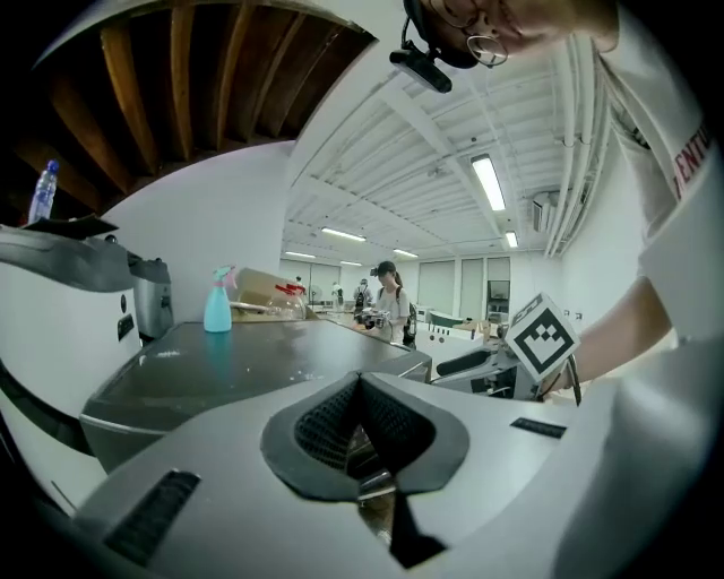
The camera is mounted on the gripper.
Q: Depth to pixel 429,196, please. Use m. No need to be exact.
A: Maybe 2.53 m.
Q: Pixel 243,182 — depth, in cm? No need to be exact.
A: Estimated at 123 cm.
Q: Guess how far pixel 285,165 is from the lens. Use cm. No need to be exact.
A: About 149 cm from the camera.
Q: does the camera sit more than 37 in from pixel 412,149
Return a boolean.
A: true
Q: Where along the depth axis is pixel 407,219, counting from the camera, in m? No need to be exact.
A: Around 3.55 m.
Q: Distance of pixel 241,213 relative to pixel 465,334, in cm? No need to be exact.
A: My estimate is 370 cm.
